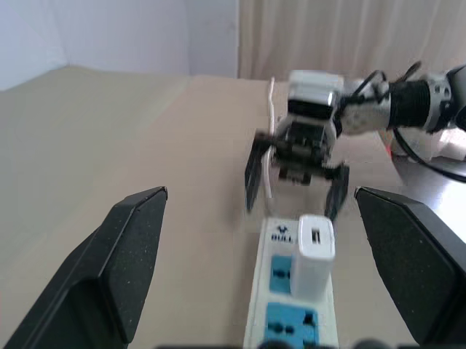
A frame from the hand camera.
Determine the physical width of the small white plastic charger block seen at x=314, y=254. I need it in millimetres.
Roughly 24mm

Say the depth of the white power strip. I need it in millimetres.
Roughly 249mm

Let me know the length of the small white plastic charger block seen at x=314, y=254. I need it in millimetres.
Roughly 60mm

